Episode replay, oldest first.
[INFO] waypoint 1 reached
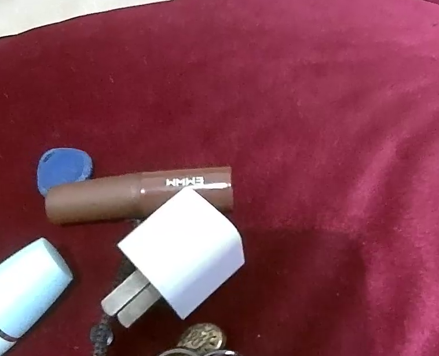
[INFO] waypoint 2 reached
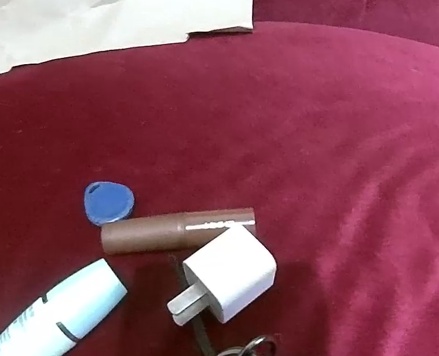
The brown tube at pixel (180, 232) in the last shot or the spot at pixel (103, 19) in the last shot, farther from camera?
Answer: spot at pixel (103, 19) in the last shot
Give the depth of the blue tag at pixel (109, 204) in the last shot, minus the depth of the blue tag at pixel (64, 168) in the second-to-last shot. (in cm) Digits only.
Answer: 3.4
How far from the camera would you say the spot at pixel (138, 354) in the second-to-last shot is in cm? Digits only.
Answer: 10.6
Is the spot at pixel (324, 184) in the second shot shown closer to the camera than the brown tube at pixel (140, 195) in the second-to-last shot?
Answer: no
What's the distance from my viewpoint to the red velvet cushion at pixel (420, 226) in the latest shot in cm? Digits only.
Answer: 18.1
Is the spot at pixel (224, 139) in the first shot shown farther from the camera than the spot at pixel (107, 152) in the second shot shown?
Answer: no
